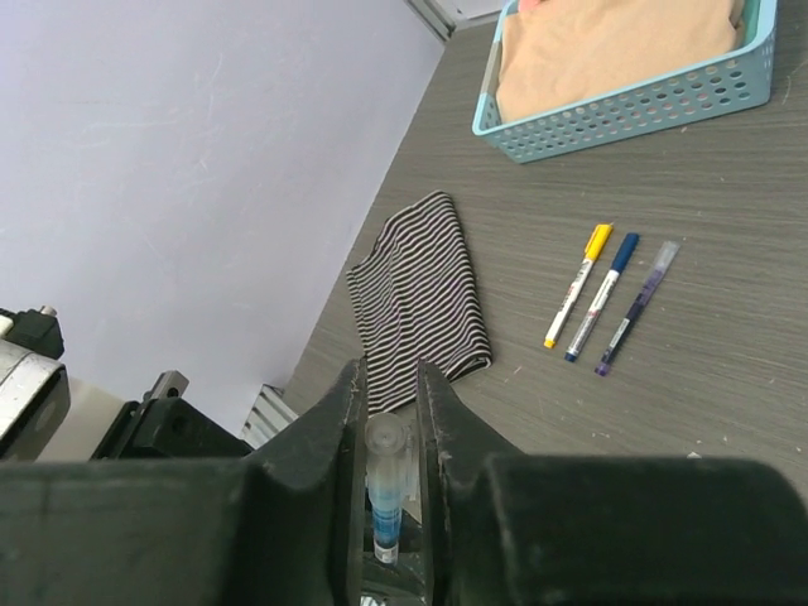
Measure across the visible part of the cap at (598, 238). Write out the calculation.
Real size ≈ 4.0 cm
Opposite edges: (588, 259), (606, 224)
Apparent size = √((606 − 588)² + (259 − 224)²) = 39 px
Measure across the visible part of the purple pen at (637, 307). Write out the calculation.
Real size ≈ 13.9 cm
Opposite edges: (601, 374), (672, 243)
Apparent size = √((672 − 601)² + (374 − 243)²) = 149 px
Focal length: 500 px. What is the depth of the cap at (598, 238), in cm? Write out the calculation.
Depth = focal length × real size ÷ apparent size = 500 × 4.0 ÷ 39 = 51.3 cm
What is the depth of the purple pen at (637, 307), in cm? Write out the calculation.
Depth = focal length × real size ÷ apparent size = 500 × 13.9 ÷ 149 = 46.6 cm
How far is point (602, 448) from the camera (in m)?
0.444
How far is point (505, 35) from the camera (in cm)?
61.9
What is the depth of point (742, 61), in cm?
40.6
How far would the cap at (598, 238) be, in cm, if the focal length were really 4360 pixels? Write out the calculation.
Depth = focal length × real size ÷ apparent size = 4360 × 4.0 ÷ 39 = 447.2 cm
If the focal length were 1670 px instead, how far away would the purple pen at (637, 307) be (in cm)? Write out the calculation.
Depth = focal length × real size ÷ apparent size = 1670 × 13.9 ÷ 149 = 155.8 cm
